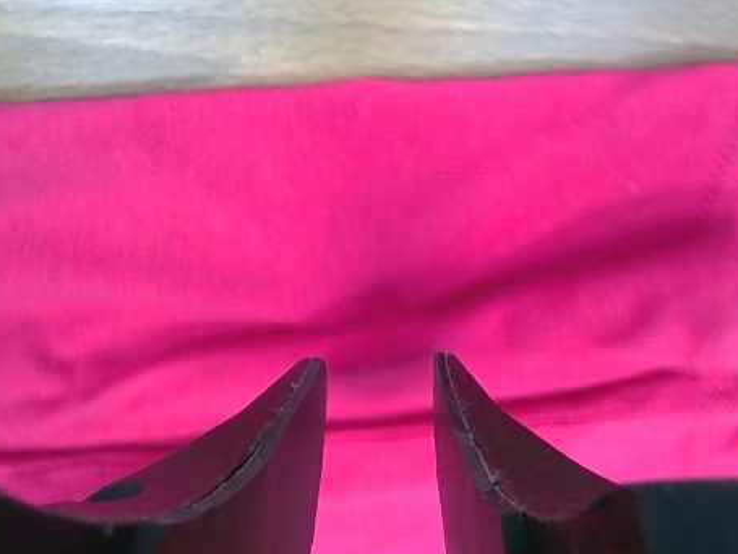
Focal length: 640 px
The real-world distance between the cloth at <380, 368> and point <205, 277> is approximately 5.5 cm.
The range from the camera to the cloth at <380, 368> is 18.6 cm.
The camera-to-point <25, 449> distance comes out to 20.4 cm.
